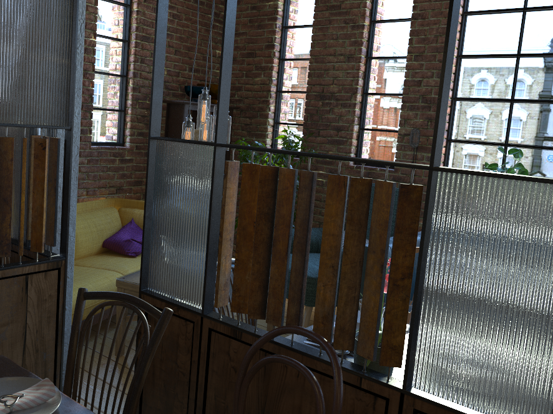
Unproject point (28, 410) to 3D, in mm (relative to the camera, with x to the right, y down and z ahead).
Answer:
(-633, 522, 1374)

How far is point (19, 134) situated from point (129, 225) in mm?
2033

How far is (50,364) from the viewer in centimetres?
247

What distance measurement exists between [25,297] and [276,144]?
352cm

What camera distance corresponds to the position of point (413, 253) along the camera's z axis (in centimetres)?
150

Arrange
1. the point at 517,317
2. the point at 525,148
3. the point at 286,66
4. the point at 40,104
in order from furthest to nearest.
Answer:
the point at 286,66 → the point at 525,148 → the point at 40,104 → the point at 517,317

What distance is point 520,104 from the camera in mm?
4373

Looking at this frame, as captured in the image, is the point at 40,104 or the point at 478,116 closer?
the point at 40,104

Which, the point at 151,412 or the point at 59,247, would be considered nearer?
the point at 151,412

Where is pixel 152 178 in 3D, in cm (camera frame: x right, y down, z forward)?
(-47, -11, 205)

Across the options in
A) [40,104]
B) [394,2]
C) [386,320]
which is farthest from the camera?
[394,2]

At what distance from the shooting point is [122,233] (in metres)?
4.41

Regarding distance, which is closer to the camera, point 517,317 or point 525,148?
point 517,317

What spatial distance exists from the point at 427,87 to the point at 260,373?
10.9 feet

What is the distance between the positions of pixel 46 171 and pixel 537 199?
73.4 inches

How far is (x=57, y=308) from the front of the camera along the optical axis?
8.05ft

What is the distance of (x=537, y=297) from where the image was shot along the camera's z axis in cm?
134

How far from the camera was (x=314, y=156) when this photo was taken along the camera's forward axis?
161cm

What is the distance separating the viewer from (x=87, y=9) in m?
4.29

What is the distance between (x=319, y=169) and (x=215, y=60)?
164 cm

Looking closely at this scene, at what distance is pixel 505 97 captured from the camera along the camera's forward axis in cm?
443

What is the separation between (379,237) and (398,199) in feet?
0.40

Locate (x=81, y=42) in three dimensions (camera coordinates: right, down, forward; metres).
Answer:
(-0.96, -0.81, 2.62)
